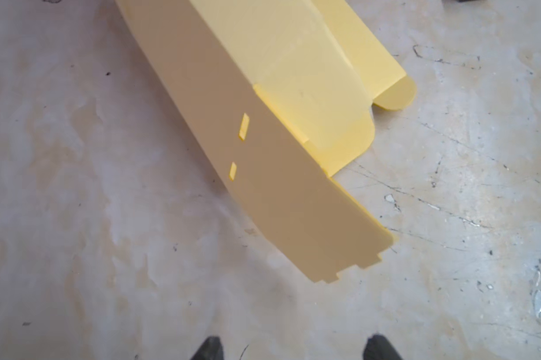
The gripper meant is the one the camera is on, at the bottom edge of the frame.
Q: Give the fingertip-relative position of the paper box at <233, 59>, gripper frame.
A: left by 26 mm; up by 74 mm; forward by 81 mm
